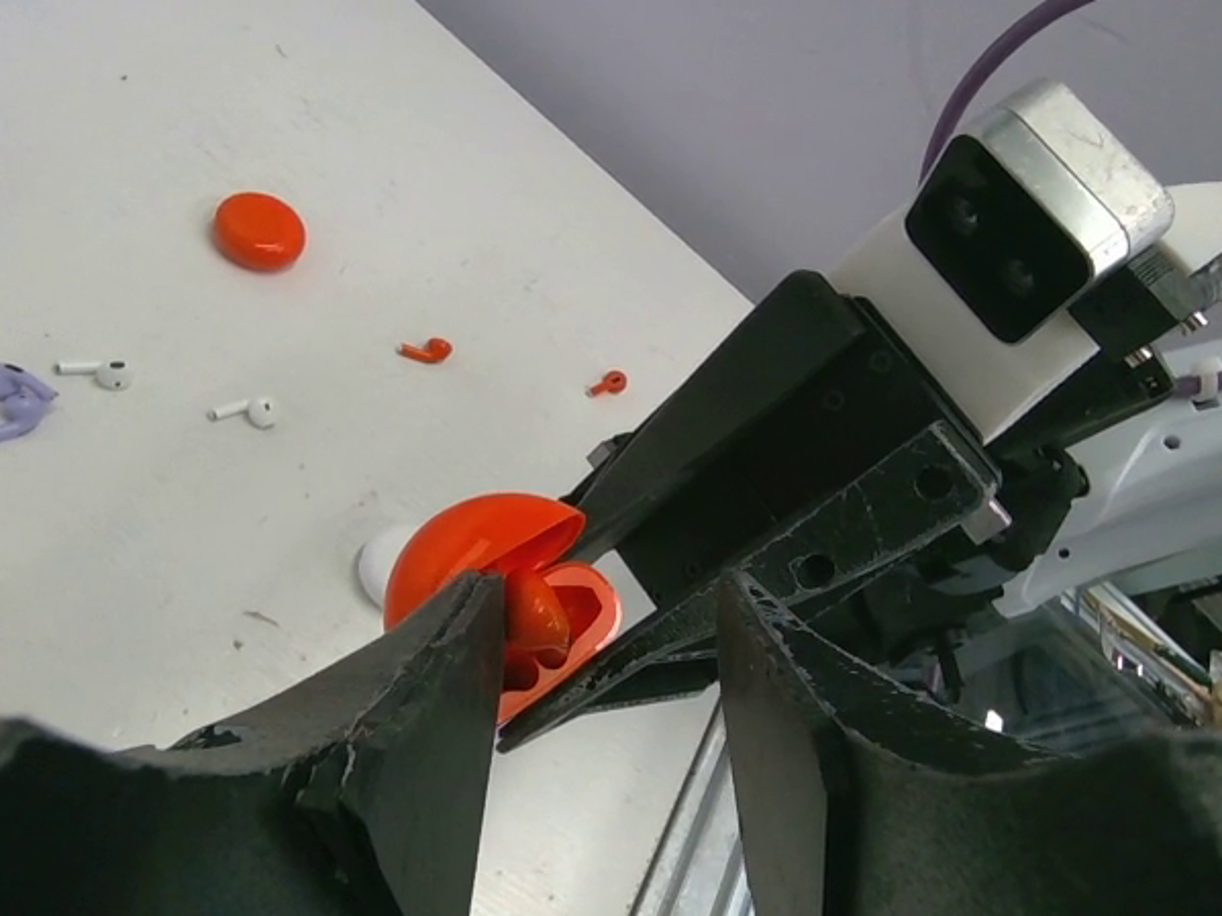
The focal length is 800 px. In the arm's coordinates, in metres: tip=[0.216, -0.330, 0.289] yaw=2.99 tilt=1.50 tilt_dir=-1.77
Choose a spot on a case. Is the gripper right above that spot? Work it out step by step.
Case: at (460, 545)
Going straight down, the gripper lands at: (566, 621)
Gap right in the image ≈ -0.026 m
Gap up in the image ≈ 0.008 m
Image right, in the arm's axes = (cos(yaw), sin(yaw)) = (cos(2.99), sin(2.99)) = (-0.989, 0.151)
Image up, in the arm's axes = (-sin(yaw), cos(yaw)) = (-0.151, -0.989)
Move = gap right · image right + gap up · image up = -0.026 · (-0.989, 0.151) + 0.008 · (-0.151, -0.989) = (0.025, -0.012) m
Goal = tip + move = (0.216, -0.330) + (0.025, -0.012) = (0.241, -0.342) m
Length of the move = √(0.025² + (-0.012)²) = 0.028 m
Lined up (within 0.02 m)? 0.028 ≥ 0.02, so no
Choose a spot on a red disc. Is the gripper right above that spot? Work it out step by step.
Red disc: at (260, 229)
Going straight down, the gripper lands at: (566, 621)
Gap right in the image ≈ -0.100 m
Gap up in the image ≈ 0.307 m
Image right, in the arm's axes = (cos(yaw), sin(yaw)) = (cos(2.99), sin(2.99)) = (-0.989, 0.151)
Image up, in the arm's axes = (-sin(yaw), cos(yaw)) = (-0.151, -0.989)
Move = gap right · image right + gap up · image up = -0.100 · (-0.989, 0.151) + 0.307 · (-0.151, -0.989) = (0.053, -0.319) m
Goal = tip + move = (0.216, -0.330) + (0.053, -0.319) = (0.269, -0.649) m
Length of the move = √(0.053² + (-0.319)²) = 0.323 m
Lined up (within 0.02 m)? 0.323 ≥ 0.02, so no
